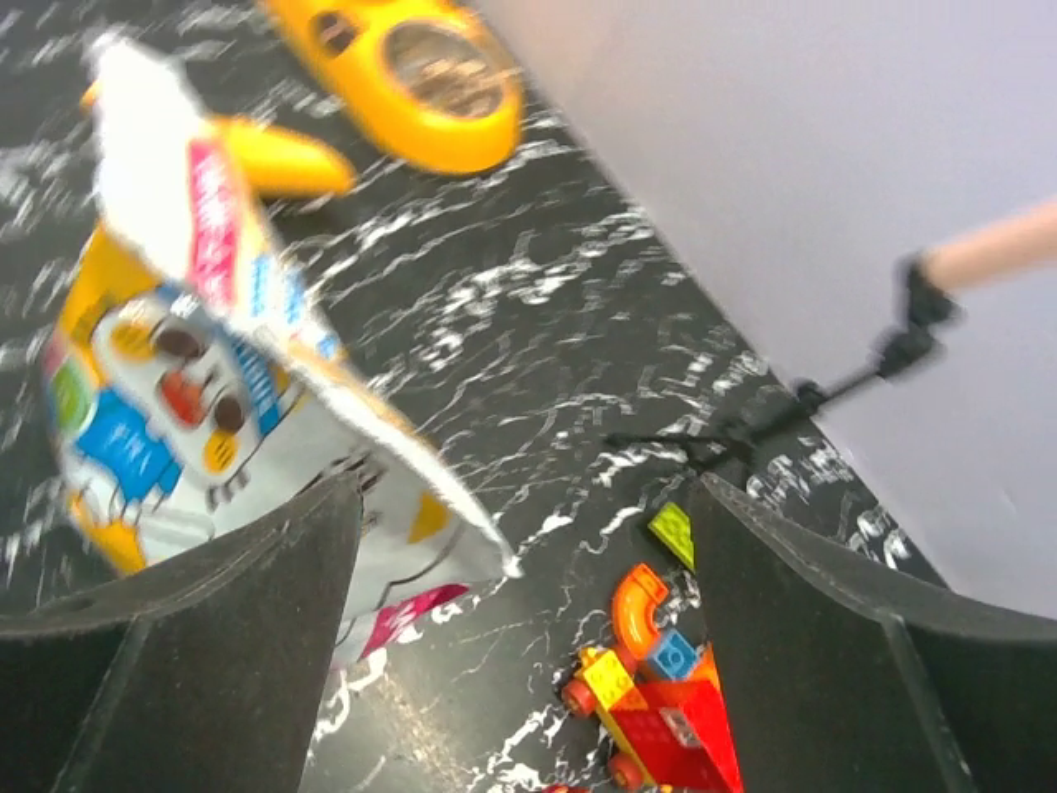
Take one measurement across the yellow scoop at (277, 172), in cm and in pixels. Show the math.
Real size ~ 5.8 cm
Opposite edges: (271, 197), (289, 131)
Size in pixels = sqrt((289 - 271)**2 + (197 - 131)**2) = 68 px
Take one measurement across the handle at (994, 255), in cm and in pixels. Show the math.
Real size ~ 3.1 cm
Opposite edges: (986, 227), (1001, 276)
Size in pixels = sqrt((1001 - 986)**2 + (276 - 227)**2) = 51 px
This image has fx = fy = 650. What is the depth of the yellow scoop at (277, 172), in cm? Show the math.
Distance = focal length * real size / size in pixels = 650 * 5.8 / 68 = 55.4 cm
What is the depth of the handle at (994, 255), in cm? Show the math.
Distance = focal length * real size / size in pixels = 650 * 3.1 / 51 = 39.5 cm
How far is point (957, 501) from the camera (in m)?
0.672
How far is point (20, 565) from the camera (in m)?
0.413
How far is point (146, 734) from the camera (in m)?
0.067
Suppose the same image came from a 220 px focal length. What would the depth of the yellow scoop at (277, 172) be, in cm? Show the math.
Distance = focal length * real size / size in pixels = 220 * 5.8 / 68 = 18.8 cm
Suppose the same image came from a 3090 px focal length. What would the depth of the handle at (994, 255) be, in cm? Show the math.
Distance = focal length * real size / size in pixels = 3090 * 3.1 / 51 = 187.8 cm
